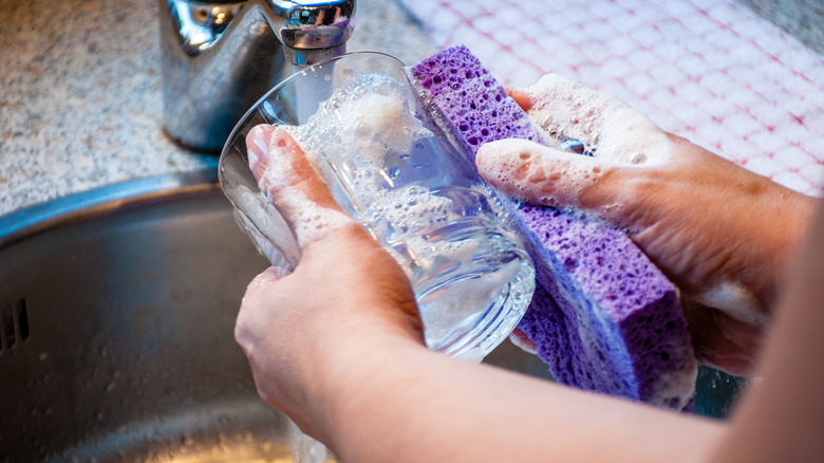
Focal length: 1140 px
Operator: Which thing is bigger actually, the cleaning sponge at (575, 265) or the clear glass cup at (393, 196)?
Robot: cleaning sponge
Operator: please estimate depth for the clear glass cup at (393, 196)
Use millimetres. Just the number.
Robot: 371
Operator: 100 millimetres of clearance, enough for the clear glass cup at (393, 196)? Yes or no?
Robot: yes
Operator: distance from camera to the cleaning sponge at (575, 265)? Use millimetres. Just the number.
Robot: 354
